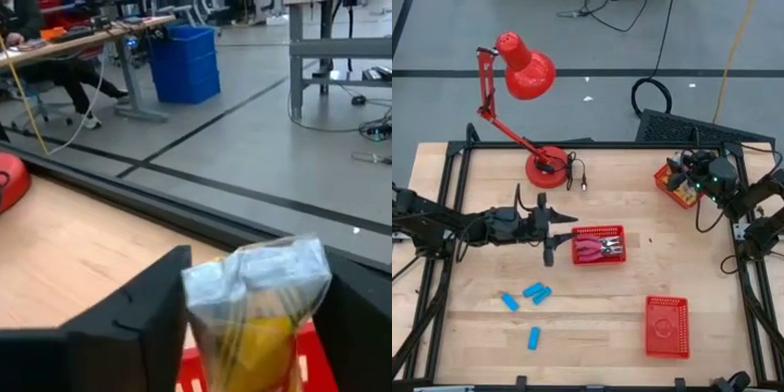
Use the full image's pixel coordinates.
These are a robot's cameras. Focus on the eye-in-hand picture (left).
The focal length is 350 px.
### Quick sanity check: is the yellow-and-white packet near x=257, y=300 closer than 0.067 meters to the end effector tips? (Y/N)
Y

